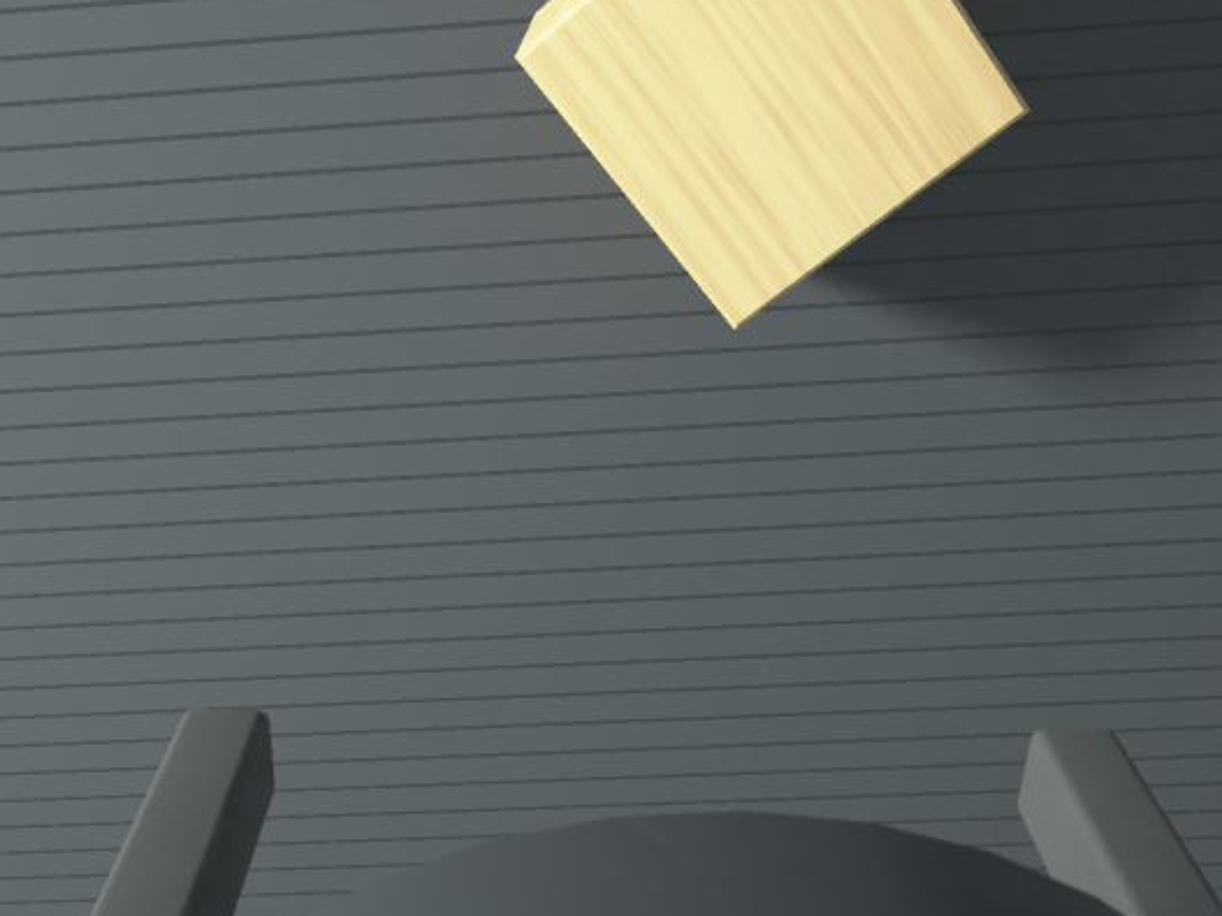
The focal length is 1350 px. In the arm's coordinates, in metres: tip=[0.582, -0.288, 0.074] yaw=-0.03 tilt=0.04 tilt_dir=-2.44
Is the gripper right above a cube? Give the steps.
Cube: pixel (768, 105)
Where the gripper would land: (636, 282)
Offset right in the picture ≈ 0.019 m
Offset up in the picture ≈ 0.048 m
Picture right, in the arm's axes = (cos(yaw), sin(yaw)) = (cos(-0.03), sin(-0.03)) = (1.000, -0.030)
Picture up, in the arm's axes = (-sin(yaw), cos(yaw)) = (0.030, 1.000)
Move = offset right × picture right + offset up × picture up = 0.019 × (1.000, -0.030) + 0.048 × (0.030, 1.000) = (0.020, 0.047) m
Goal = tip + move = (0.582, -0.288) + (0.020, 0.047) = (0.602, -0.241) m
Length of the move = √(0.020² + 0.047²) = 0.051 m
Lined up (within 0.02 m)? 0.051 ≥ 0.02, so no
